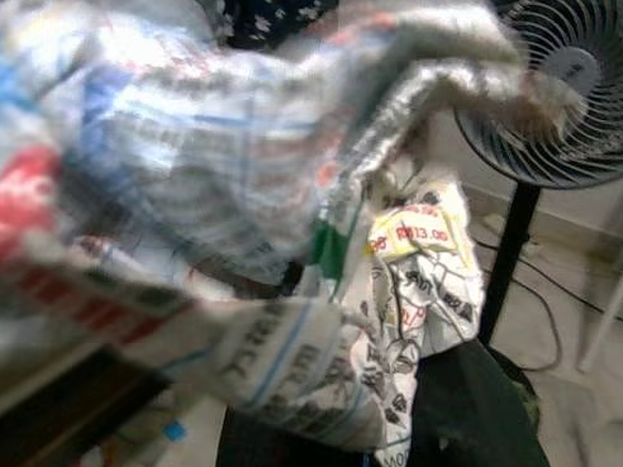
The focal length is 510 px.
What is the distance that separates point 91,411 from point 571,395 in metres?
0.857

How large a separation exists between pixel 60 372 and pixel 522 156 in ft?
1.684

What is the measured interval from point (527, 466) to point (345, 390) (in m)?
0.023

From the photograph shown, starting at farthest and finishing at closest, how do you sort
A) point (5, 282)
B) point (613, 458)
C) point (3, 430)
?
point (613, 458), point (3, 430), point (5, 282)

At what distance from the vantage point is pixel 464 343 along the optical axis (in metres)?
0.066

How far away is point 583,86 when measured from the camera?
0.526 m

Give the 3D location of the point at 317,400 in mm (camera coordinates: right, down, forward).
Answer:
(1, 19, 60)

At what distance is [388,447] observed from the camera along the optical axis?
0.062 m

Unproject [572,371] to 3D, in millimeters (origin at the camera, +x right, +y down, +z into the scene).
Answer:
(511, 270, 1006)

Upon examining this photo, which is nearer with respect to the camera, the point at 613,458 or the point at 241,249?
the point at 241,249

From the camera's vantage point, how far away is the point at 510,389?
0.065 metres

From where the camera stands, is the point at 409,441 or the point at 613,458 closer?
the point at 409,441

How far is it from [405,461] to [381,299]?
20mm

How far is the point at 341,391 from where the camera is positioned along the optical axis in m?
0.060

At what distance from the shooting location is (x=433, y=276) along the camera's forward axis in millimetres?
65

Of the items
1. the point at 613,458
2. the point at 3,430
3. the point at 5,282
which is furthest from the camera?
the point at 613,458

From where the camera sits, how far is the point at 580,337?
3.526ft

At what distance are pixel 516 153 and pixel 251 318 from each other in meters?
0.587

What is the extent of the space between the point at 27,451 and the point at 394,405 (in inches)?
18.65

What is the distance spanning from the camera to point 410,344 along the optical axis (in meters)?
0.063

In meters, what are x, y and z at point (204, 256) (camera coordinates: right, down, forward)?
(-0.013, 0.003, 0.064)

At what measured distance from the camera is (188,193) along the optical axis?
0.201 feet
